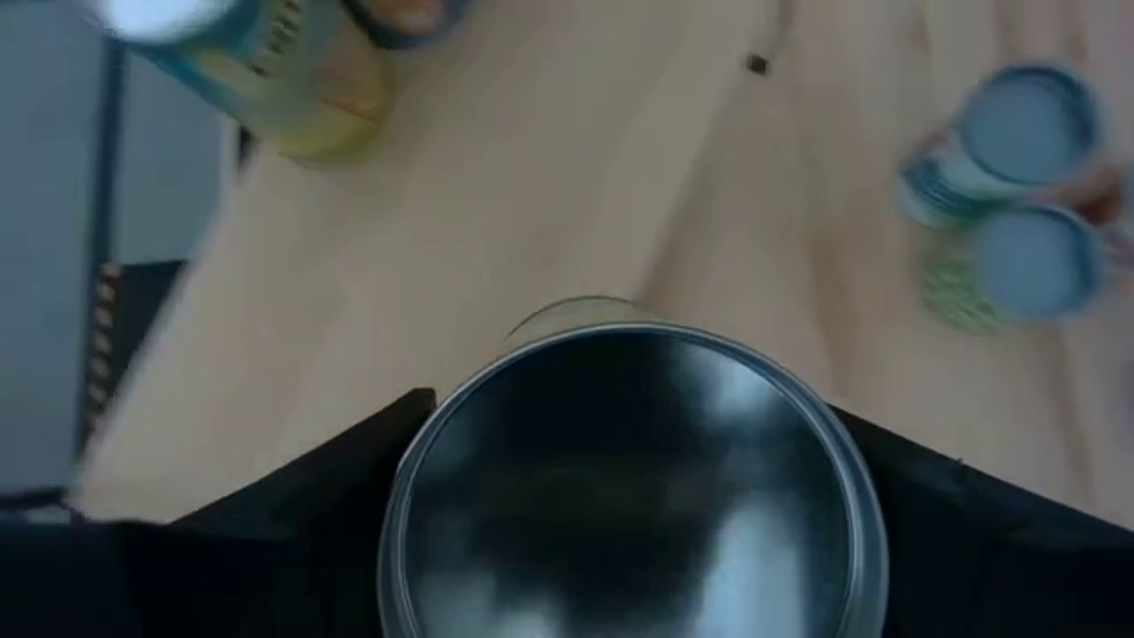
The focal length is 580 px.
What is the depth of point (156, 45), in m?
0.178
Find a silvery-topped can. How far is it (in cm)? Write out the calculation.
Position in the image: (1017, 147)
Endpoints: (973, 93), (1017, 197)
Span in the image = √((1017 − 973)² + (197 − 93)²) = 113 px
Real span ≈ 5.9 cm
Distance = focal length × real span / span in the image = 580 × 5.9 / 113 = 30.3 cm
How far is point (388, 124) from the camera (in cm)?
26.1
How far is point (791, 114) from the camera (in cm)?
38.8
